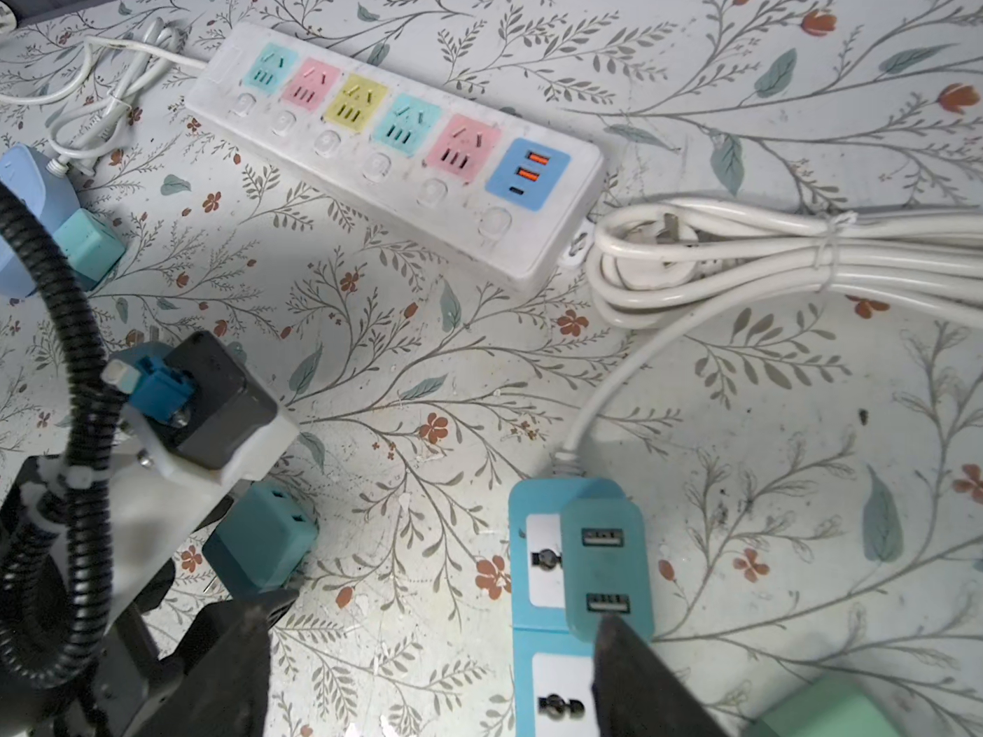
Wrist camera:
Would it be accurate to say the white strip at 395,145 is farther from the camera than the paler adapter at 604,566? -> Yes.
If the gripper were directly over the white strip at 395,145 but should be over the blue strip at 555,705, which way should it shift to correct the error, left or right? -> Right.
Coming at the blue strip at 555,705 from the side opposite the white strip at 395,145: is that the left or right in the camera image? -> Right.
